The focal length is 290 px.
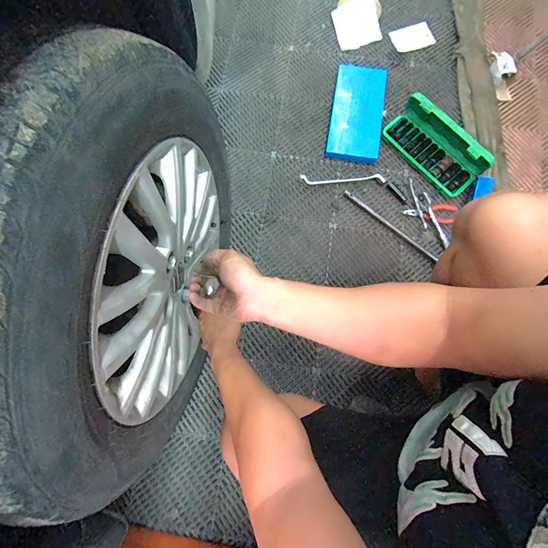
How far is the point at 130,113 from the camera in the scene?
0.263m

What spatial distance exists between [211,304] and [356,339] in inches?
8.54

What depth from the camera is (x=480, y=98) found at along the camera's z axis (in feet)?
3.077

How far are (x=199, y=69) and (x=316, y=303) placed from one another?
1.464 ft

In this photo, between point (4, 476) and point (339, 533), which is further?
point (339, 533)

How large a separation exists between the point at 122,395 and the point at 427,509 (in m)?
0.330

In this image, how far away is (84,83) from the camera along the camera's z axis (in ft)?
0.710

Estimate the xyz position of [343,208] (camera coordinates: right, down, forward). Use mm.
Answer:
(206, -193, 870)

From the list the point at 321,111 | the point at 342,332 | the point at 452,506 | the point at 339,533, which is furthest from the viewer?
the point at 321,111

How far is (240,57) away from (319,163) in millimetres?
467

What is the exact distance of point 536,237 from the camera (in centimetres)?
35.7

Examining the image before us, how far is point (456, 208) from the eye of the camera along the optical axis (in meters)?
0.852

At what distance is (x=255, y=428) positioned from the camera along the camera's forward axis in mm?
394

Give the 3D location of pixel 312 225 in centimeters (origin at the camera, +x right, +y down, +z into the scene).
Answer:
(11.2, -14.3, 85.8)

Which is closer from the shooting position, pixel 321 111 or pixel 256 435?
pixel 256 435

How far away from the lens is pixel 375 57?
98.8 centimetres

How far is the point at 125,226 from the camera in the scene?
29.2cm

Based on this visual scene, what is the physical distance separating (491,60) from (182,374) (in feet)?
4.366

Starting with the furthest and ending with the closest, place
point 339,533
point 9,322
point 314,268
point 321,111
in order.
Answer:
point 321,111, point 314,268, point 339,533, point 9,322

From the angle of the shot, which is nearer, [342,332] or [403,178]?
[342,332]

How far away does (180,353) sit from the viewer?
1.702 feet

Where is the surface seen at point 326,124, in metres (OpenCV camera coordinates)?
(0.164, -0.468, 0.917)

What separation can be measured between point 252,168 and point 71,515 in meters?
0.838
